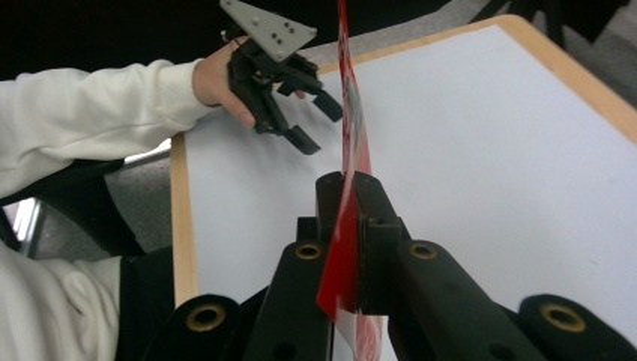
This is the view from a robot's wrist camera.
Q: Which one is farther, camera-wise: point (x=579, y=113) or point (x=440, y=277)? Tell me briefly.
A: Between point (x=579, y=113) and point (x=440, y=277), the greater distance from the camera belongs to point (x=579, y=113).
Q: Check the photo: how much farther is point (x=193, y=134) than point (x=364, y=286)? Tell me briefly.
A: Depth-wise, point (x=193, y=134) exceeds point (x=364, y=286) by 14.6 inches.
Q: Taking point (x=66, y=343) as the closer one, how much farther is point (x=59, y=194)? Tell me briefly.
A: Measured from the camera, point (x=59, y=194) sits behind point (x=66, y=343) by 4.4 inches.
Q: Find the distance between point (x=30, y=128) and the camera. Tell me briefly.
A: Point (x=30, y=128) is at a depth of 15.2 inches.
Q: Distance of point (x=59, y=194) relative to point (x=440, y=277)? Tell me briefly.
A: In the real scene, point (x=440, y=277) and point (x=59, y=194) are separated by 22.0 inches, point to point.
